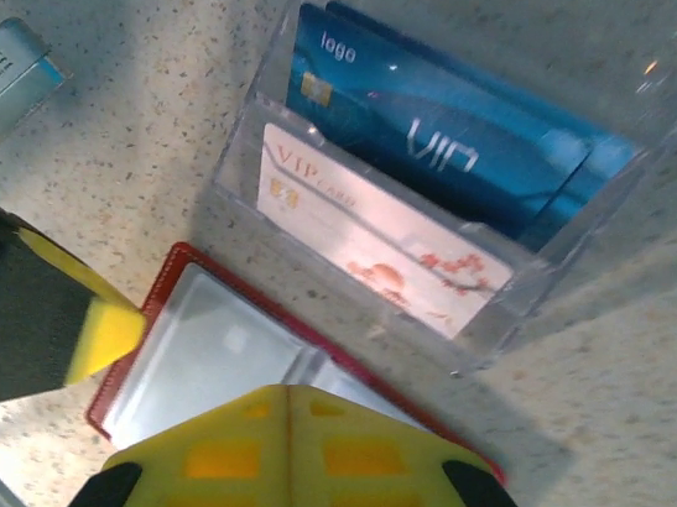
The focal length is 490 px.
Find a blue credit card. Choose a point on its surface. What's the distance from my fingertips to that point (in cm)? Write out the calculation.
Where the fingertips would meet: pixel (289, 411), depth ≈ 9.3 cm
Blue credit card: pixel (496, 155), depth ≈ 13.0 cm
Forward = object depth − fingertip depth = 13.0 − 9.3 = 3.7 cm
Right of the fingertips ≈ 5.6 cm
Down from the fingertips ≈ -5.5 cm
Straight-line distance = √(forward² + right² + down²) = √(3.7² + 5.6² + (-5.5)²) = 8.7 cm
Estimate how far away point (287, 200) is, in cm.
17.9
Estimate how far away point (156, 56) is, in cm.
22.2
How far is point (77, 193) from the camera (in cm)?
24.1
